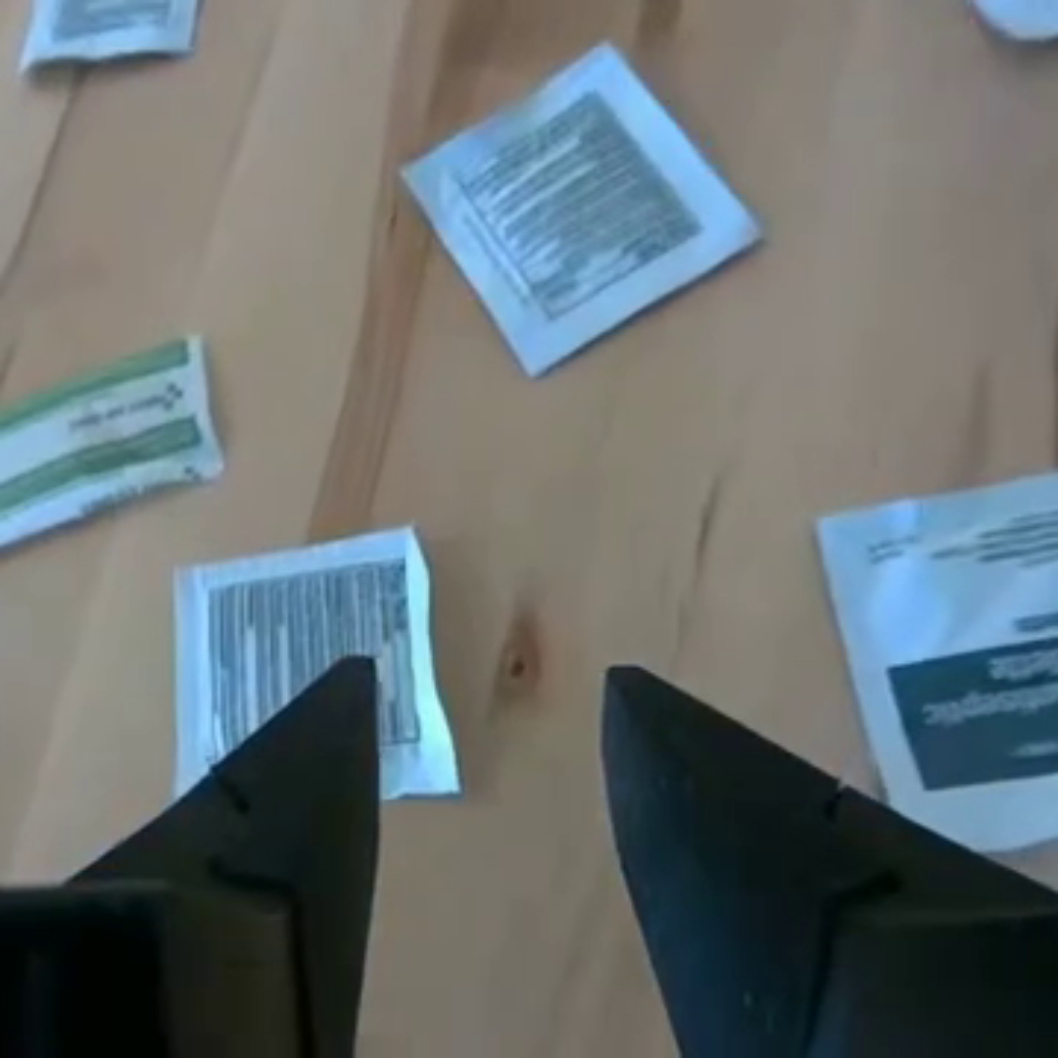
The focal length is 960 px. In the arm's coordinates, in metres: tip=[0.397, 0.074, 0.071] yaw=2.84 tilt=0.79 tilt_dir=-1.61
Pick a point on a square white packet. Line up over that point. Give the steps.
Square white packet: pixel (1056, 724)
Spot straight below the gripper: (566, 782)
Error right in the image: about 0.075 m
Error up in the image: about 0.004 m
Image right, in the arm's axes = (cos(yaw), sin(yaw)) = (cos(2.84), sin(2.84)) = (-0.955, 0.297)
Image up, in the arm's axes = (-sin(yaw), cos(yaw)) = (-0.297, -0.955)
Move = error right * image right + error up * image up = 0.075 * (-0.955, 0.297) + 0.004 * (-0.297, -0.955) = (-0.073, 0.018) m
New position = tip + move = (0.397, 0.074) + (-0.073, 0.018) = (0.324, 0.092) m
Length of the move = sqrt((-0.073)^2 + 0.018^2) = 0.075 m
Lined up before moving (within 0.02 m)? 0.075 >= 0.02, so no
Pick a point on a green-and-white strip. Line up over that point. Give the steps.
Green-and-white strip: pixel (107, 439)
Spot straight below the gripper: (566, 782)
Error right in the image: about -0.095 m
Error up in the image: about 0.076 m
Image right, in the arm's axes = (cos(yaw), sin(yaw)) = (cos(2.84), sin(2.84)) = (-0.955, 0.297)
Image up, in the arm's axes = (-sin(yaw), cos(yaw)) = (-0.297, -0.955)
Move = error right * image right + error up * image up = -0.095 * (-0.955, 0.297) + 0.076 * (-0.297, -0.955) = (0.068, -0.101) m
New position = tip + move = (0.397, 0.074) + (0.068, -0.101) = (0.465, -0.027) m
Length of the move = sqrt(0.068^2 + (-0.101)^2) = 0.122 m
Lined up before moving (within 0.02 m)? 0.122 >= 0.02, so no
